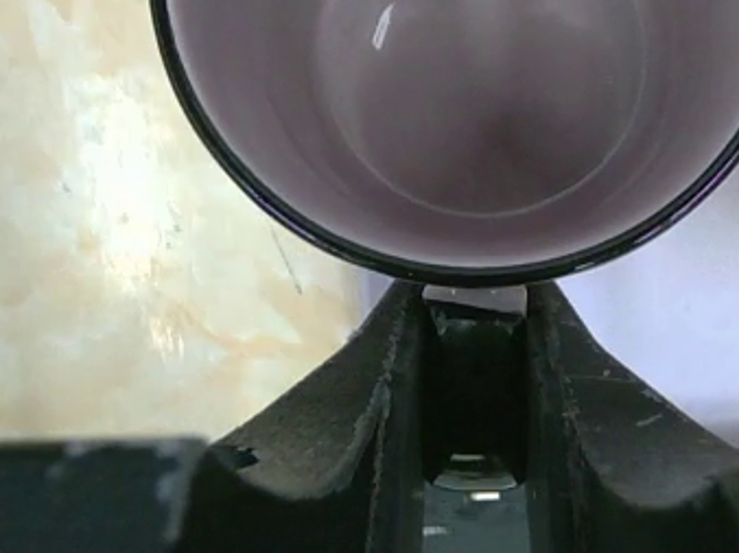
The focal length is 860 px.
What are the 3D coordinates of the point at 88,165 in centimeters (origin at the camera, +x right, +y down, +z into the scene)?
(-8.0, -3.3, 25.3)

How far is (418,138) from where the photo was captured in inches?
5.49

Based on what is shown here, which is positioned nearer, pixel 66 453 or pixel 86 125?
pixel 66 453

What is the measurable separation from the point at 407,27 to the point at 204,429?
16.1 cm

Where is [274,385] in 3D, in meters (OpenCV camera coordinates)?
(-0.027, 0.031, 0.260)

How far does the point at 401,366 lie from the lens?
0.10m

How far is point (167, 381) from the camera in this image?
0.26 meters

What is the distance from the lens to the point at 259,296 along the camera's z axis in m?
0.26

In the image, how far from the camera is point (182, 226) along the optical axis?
9.99 inches

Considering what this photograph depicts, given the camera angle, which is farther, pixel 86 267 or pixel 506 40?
pixel 86 267

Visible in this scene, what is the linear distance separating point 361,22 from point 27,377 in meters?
0.18

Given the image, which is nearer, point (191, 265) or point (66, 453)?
point (66, 453)

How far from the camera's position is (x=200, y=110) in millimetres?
100

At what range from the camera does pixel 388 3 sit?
5.40 inches

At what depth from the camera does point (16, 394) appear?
10.57 inches

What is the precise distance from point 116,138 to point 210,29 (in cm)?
15.4

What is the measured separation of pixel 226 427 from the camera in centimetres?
26.3

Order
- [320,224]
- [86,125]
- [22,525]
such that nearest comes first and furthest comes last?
[22,525] → [320,224] → [86,125]

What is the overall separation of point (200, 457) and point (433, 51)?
0.11 meters

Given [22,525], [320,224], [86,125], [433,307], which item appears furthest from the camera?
[86,125]

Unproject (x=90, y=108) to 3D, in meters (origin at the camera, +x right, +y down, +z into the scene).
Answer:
(-0.079, -0.048, 0.250)

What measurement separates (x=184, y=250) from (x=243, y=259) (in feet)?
0.06
